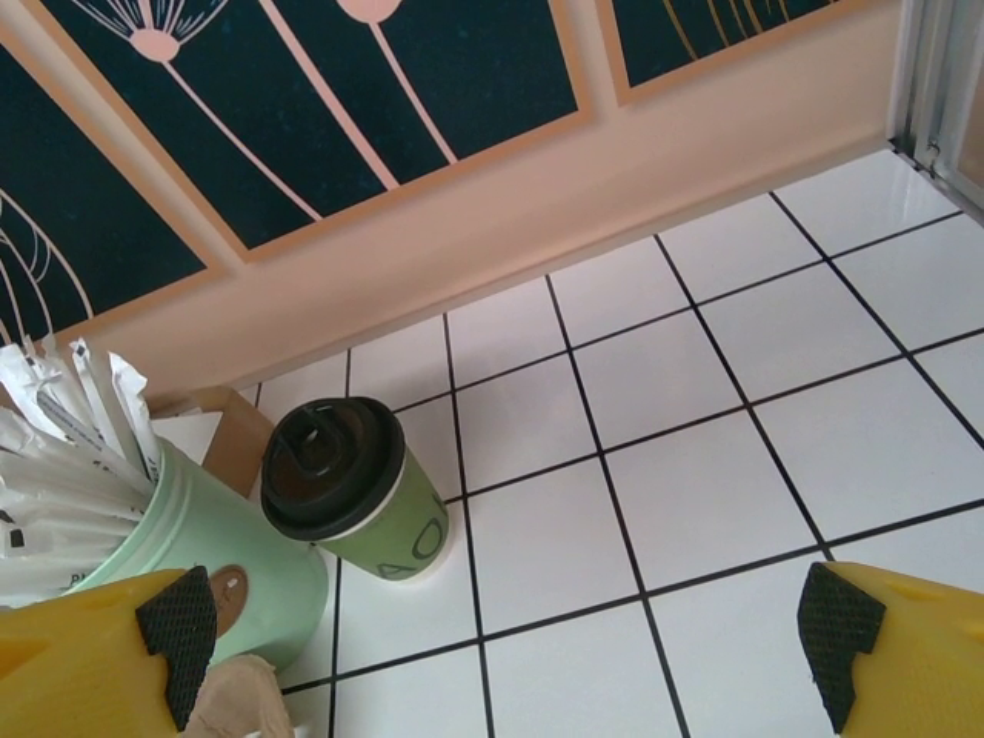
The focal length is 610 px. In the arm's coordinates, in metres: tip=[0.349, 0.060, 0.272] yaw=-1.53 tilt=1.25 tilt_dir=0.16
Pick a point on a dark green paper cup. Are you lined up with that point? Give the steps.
Dark green paper cup: at (346, 488)
Going straight down, the gripper lands: below the picture
Gap right in the picture ~ -0.135 m
Gap up in the picture ~ 0.136 m
Picture right, in the arm's axes = (cos(yaw), sin(yaw)) = (cos(-1.53), sin(-1.53)) = (0.041, -0.999)
Picture up, in the arm's axes = (-sin(yaw), cos(yaw)) = (0.999, 0.041)
Move = gap right * picture right + gap up * picture up = -0.135 * (0.041, -0.999) + 0.136 * (0.999, 0.041) = (0.130, 0.140) m
Target = tip + move = (0.349, 0.060) + (0.130, 0.140) = (0.479, 0.200) m
Distance to move = sqrt(0.130**2 + 0.140**2) = 0.191 m
Lined up (within 0.02 m)? 0.191 >= 0.02, so no
